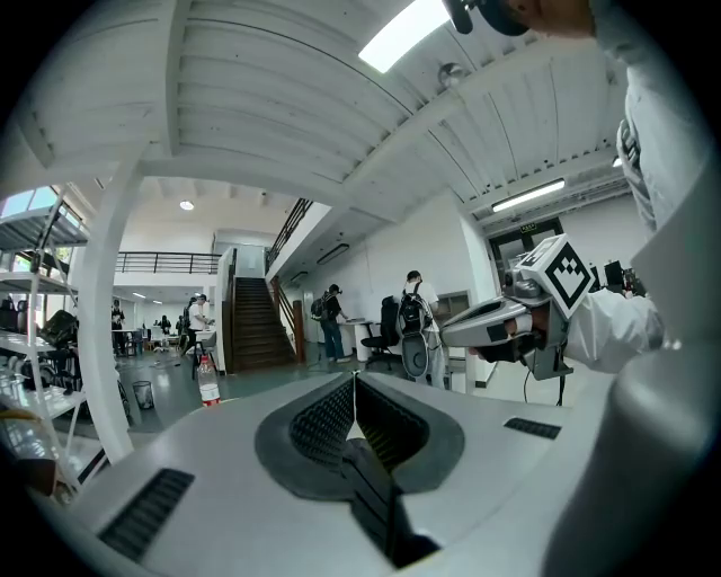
What depth would a depth sensor at the camera report for pixel <223, 387>? (in meters) Round it.
=> 1.9m
What's the distance to pixel <454, 201> from the camera position? (in meters) Round it.
=> 2.1m
Which is farther out, pixel <456, 311> or pixel <336, 161>?
=> Pixel <456, 311>
Of pixel <322, 250> and pixel <264, 344>, which sits deeper in the scene?
=> Pixel <322, 250>
For this image, determine the depth of pixel <435, 264>. (in meters) Round it.
=> 2.4m
